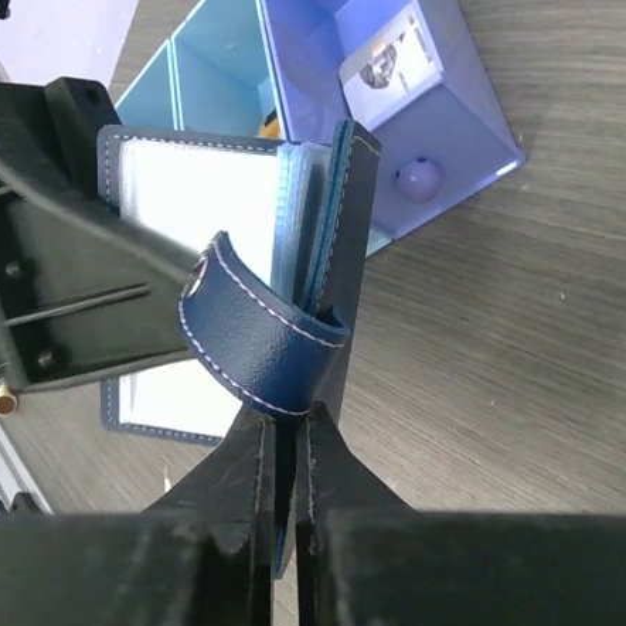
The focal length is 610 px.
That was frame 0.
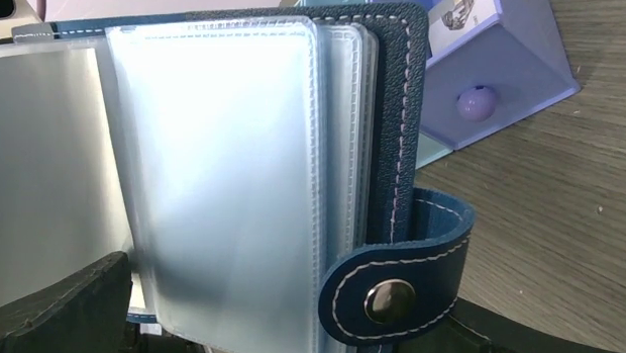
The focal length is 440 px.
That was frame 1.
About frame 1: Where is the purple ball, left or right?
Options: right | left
right

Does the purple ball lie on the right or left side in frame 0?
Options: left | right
right

